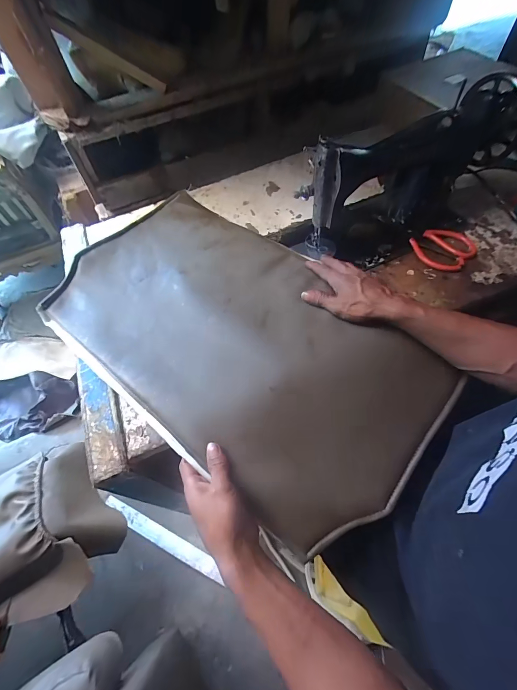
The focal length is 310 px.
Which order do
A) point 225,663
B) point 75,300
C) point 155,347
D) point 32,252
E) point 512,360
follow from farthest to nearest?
point 32,252 → point 225,663 → point 75,300 → point 155,347 → point 512,360

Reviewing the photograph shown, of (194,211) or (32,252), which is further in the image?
(32,252)

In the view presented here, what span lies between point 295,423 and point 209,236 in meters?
0.401

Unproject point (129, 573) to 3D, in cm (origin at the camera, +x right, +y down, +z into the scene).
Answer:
(-39.9, 70.7, 96.2)

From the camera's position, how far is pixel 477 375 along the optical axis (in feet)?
1.423

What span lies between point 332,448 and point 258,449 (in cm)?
10.1

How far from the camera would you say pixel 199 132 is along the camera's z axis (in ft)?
2.487

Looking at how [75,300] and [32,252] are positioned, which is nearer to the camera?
[75,300]

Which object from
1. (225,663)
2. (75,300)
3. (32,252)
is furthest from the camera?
(32,252)

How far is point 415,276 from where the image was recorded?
0.561 metres

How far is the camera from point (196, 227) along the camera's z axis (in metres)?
0.634

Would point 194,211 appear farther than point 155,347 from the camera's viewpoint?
Yes

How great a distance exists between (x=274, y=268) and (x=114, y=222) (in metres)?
0.431

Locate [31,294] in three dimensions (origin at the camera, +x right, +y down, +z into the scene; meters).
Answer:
(-1.216, -0.268, 1.662)

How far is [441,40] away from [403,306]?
1740mm

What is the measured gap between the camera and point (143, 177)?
0.764 meters

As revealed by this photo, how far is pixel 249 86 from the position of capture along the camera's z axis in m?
0.737

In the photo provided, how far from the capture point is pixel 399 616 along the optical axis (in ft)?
1.207

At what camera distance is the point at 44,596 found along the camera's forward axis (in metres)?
0.675

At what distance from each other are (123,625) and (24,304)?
1.477 m

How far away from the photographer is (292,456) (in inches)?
16.32

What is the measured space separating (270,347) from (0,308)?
1854 mm

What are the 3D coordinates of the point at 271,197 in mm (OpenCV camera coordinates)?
(30, -341, 721)
